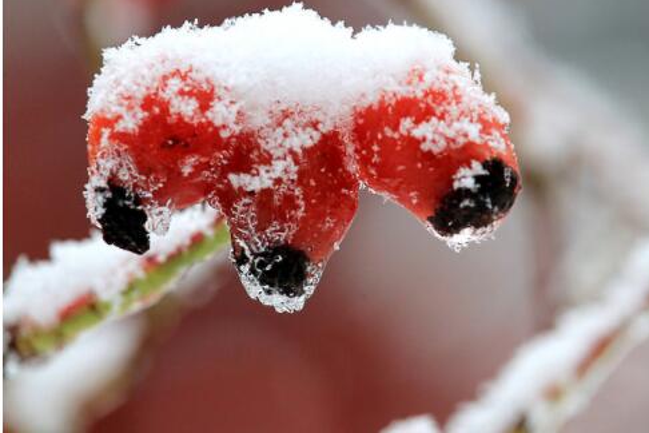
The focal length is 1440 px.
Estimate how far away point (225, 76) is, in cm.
8.8
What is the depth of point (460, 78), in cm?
9.1
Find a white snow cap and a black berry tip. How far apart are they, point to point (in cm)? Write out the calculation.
White snow cap: at (275, 60), depth ≈ 9.0 cm
Black berry tip: at (477, 199), depth ≈ 8.8 cm
Gap in the image plane ≈ 1.5 cm
Depth gap = 9.0 − 8.8 = 0.2 cm
Straight-line distance = √(gap in the image plane² + depth gap²) = √(1.5² + 0.2²) = 1.5 cm
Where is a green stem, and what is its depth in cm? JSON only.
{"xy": [120, 302], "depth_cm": 11.0}
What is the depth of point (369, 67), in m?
0.090
